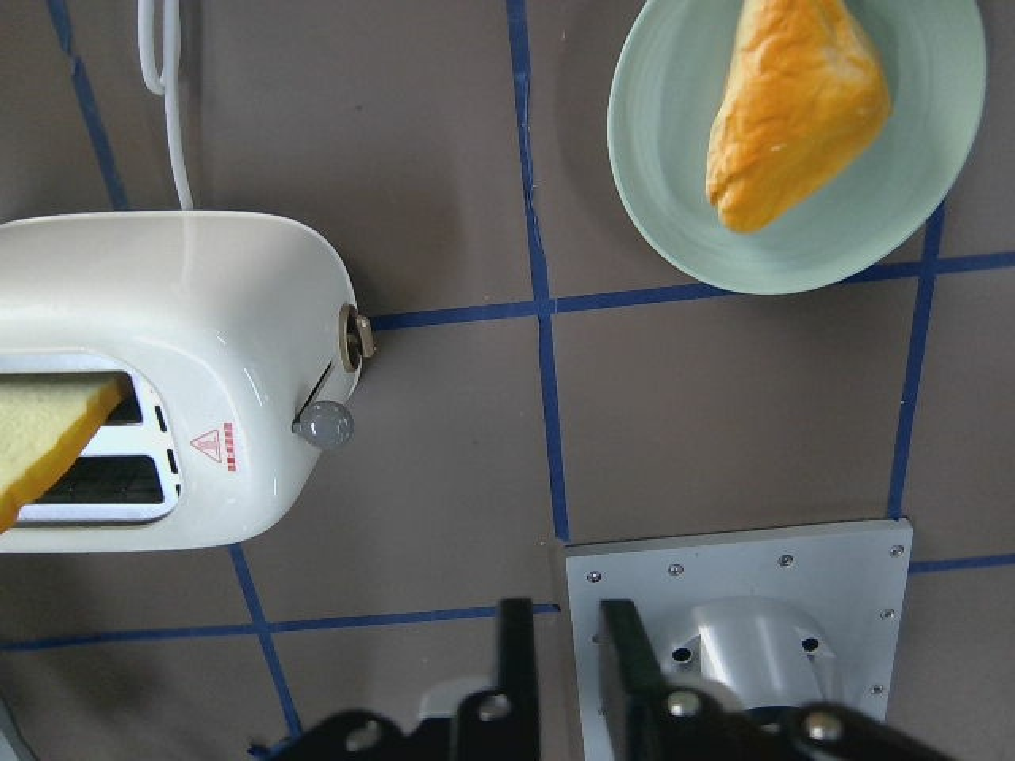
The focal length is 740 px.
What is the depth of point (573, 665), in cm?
12.9
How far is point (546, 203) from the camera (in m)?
0.435
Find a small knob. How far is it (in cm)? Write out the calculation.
Pixel: (322, 424)
Edges: (304, 410), (349, 438)
Span in the image = √((349 − 304)² + (438 − 410)²) = 53 px
Actual span ≈ 2.4 cm
Distance from the camera = focal length × actual span ÷ span in the image = 740 × 2.4 ÷ 53 = 33.5 cm
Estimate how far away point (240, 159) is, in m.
0.426
